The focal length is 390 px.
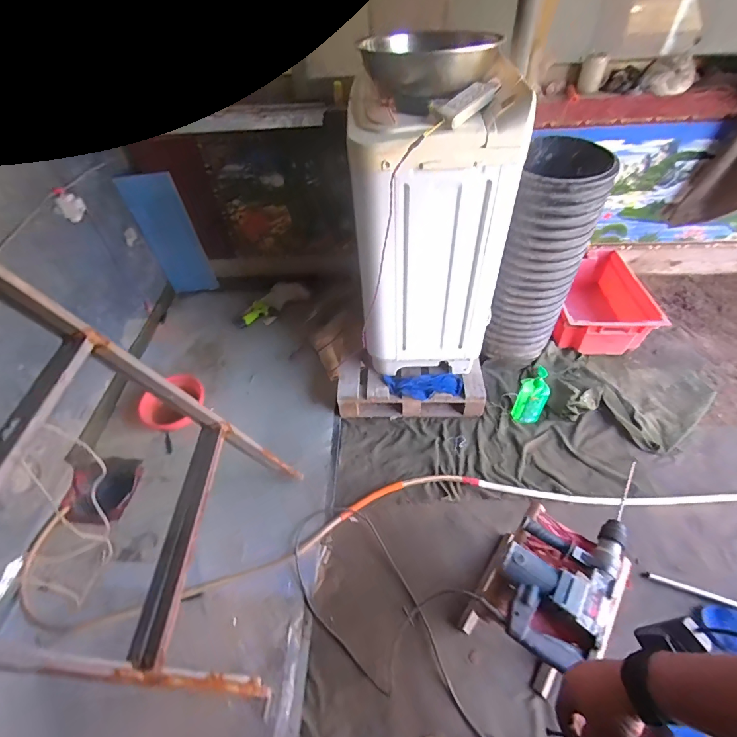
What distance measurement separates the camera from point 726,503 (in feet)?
3.83

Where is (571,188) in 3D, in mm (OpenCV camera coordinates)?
(552, -487, 1055)

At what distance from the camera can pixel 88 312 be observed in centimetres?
150.1

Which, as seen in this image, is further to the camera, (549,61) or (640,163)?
(640,163)

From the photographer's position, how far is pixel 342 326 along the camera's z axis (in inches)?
65.96

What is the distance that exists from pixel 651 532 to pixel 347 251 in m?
1.56

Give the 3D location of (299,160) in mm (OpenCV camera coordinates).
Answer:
(-289, -870, 1626)

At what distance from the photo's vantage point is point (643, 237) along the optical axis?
69.53 inches

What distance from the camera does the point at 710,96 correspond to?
1388 mm

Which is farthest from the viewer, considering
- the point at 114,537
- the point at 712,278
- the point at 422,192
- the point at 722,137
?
the point at 712,278

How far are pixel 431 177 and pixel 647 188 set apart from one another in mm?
1285

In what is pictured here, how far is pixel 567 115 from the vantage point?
1477mm

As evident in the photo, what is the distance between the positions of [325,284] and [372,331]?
76.9 centimetres

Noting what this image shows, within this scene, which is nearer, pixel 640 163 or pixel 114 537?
pixel 114 537

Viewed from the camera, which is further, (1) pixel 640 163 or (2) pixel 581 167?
(1) pixel 640 163

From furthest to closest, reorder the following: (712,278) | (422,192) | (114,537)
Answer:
(712,278) > (114,537) > (422,192)

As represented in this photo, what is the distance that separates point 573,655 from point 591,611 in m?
0.09

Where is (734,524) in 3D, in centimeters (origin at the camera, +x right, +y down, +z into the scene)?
(106.0, 45.3, 112.5)

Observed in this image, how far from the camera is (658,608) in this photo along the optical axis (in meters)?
1.04

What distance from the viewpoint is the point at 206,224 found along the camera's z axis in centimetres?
184.3

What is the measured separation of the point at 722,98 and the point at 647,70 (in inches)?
10.98

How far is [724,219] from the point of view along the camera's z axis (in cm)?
162.5

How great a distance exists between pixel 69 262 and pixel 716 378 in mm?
2474
